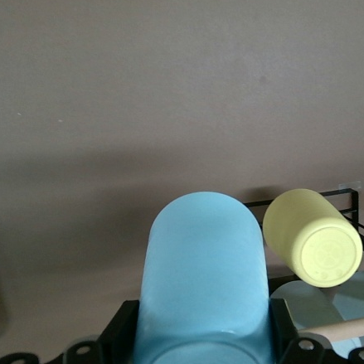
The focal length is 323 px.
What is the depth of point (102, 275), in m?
0.390
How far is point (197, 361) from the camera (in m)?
0.116
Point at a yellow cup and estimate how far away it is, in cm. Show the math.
Pixel: (314, 238)
Endpoints: (285, 264), (338, 211)
Apparent span = sqrt((338 - 285)**2 + (264 - 211)**2) = 75 px
Physical span ~ 6.2 cm
Depth = focal length * physical span / apparent span = 323 * 6.2 / 75 = 26.7 cm
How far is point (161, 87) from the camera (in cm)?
35.3
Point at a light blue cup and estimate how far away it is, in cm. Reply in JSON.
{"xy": [202, 288], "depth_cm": 12.9}
